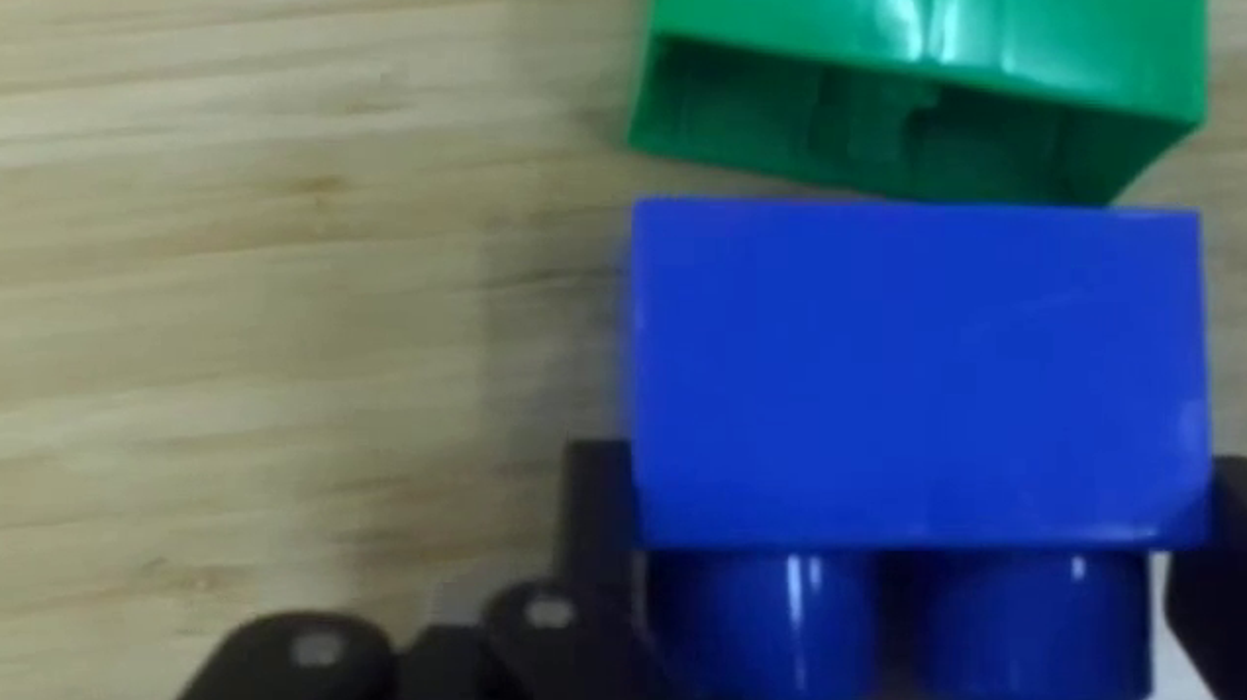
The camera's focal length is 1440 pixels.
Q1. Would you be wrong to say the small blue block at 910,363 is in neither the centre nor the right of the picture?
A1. yes

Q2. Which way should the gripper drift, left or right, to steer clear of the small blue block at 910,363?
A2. left

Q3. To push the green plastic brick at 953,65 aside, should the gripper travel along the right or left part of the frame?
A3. right

